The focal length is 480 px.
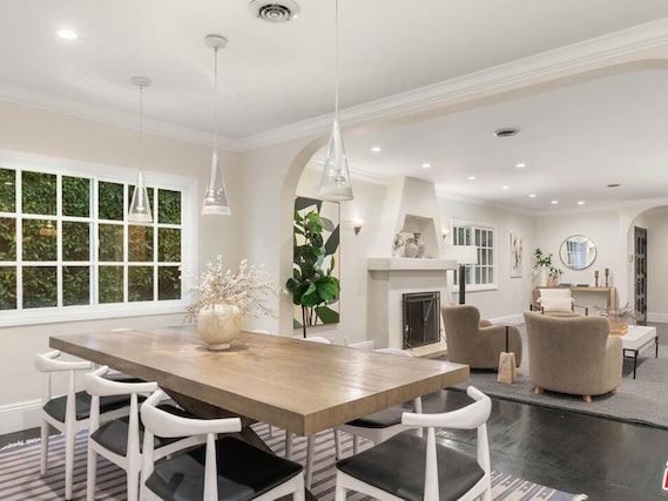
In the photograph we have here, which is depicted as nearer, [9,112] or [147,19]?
[147,19]

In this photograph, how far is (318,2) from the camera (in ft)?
7.70

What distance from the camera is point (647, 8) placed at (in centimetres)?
233

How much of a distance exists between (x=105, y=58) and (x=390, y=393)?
107 inches

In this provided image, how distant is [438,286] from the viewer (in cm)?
751

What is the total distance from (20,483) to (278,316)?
2246mm

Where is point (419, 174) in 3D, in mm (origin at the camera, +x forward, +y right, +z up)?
(6803, 1230, 1093)

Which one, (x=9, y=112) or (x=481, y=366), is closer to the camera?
(x=9, y=112)

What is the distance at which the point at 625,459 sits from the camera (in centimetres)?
311

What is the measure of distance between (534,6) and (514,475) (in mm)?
2662

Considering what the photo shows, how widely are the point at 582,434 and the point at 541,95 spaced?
8.60 feet

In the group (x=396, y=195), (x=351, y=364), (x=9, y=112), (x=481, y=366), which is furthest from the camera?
(x=396, y=195)

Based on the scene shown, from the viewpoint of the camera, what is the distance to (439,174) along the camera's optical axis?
680 cm

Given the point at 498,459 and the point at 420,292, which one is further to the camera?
the point at 420,292

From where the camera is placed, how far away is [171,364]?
2.26 meters

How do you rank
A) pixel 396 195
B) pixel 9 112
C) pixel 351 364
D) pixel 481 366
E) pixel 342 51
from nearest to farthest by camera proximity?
pixel 351 364, pixel 342 51, pixel 9 112, pixel 481 366, pixel 396 195

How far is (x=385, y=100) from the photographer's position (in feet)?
12.1

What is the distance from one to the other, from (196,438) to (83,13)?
2.20 m

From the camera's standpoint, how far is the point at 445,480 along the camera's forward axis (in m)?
1.67

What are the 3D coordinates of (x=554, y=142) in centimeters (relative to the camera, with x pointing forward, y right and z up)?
(500, 234, 114)

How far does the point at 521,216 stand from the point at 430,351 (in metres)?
5.32

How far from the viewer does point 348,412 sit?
159 centimetres

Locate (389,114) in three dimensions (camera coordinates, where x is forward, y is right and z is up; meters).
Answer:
(3.72, 0.43, 1.06)
